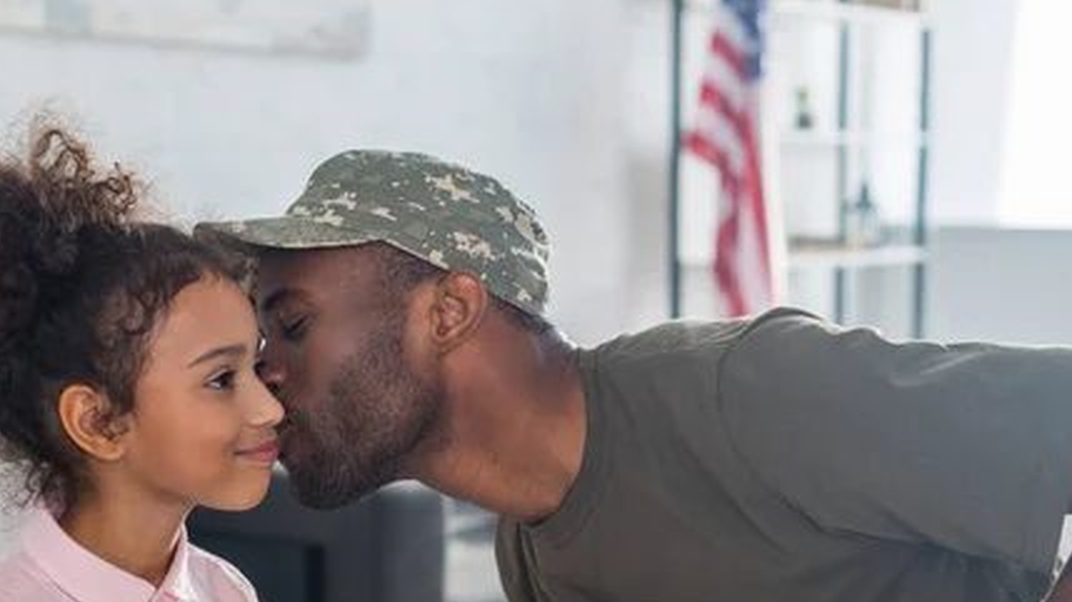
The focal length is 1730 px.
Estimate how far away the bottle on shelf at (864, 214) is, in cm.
567.2
